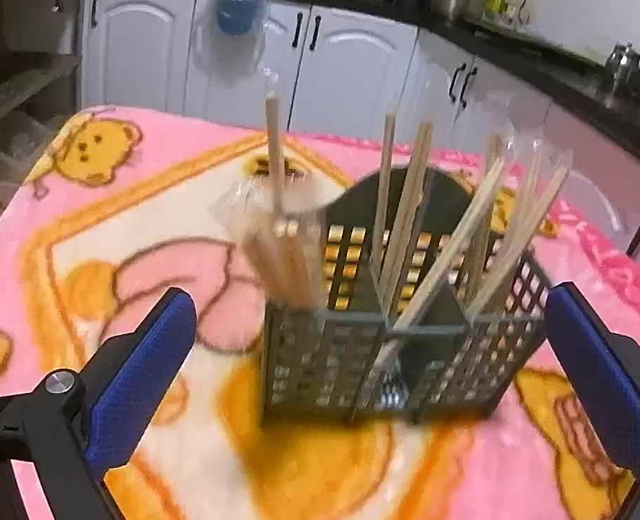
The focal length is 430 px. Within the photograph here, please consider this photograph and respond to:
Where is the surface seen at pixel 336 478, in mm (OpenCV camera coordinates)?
(7, 142, 253)

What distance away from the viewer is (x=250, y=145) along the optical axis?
596 millimetres

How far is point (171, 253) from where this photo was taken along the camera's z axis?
15.40 inches

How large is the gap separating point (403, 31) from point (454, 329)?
4.757 ft

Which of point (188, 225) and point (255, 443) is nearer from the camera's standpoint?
point (255, 443)

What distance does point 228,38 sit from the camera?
1333 mm

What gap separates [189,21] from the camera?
1273mm

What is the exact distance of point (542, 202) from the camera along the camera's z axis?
0.833ft

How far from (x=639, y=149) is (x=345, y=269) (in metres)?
0.57

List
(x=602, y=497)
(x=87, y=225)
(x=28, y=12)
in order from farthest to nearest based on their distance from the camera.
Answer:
(x=28, y=12)
(x=87, y=225)
(x=602, y=497)

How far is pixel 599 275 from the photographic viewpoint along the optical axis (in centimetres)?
47.9

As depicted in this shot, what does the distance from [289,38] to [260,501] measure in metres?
1.45

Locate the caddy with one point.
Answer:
(399, 347)

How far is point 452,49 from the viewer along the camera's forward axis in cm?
116.6

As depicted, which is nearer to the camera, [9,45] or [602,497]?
[602,497]

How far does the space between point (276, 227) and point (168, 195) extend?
0.35 m

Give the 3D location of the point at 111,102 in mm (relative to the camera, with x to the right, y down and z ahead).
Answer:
(-811, -557, 1422)

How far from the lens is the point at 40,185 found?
420mm
